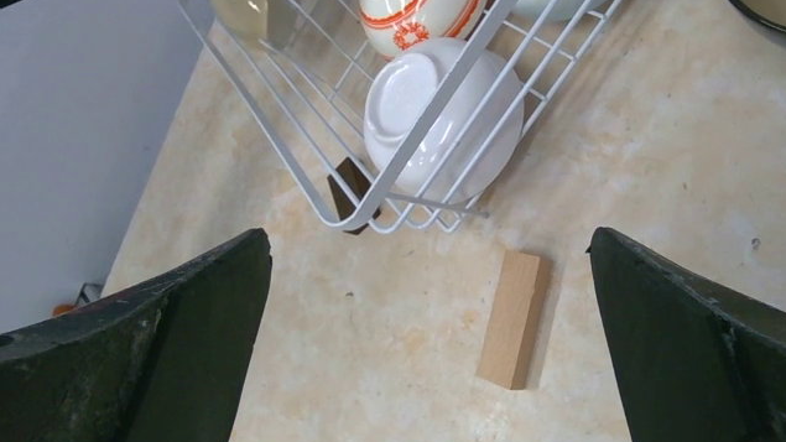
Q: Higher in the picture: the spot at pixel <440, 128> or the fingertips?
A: The spot at pixel <440, 128>
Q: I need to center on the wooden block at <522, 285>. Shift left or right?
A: Right
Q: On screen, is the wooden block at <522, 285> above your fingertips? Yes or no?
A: No
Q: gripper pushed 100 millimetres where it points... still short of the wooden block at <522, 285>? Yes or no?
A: No
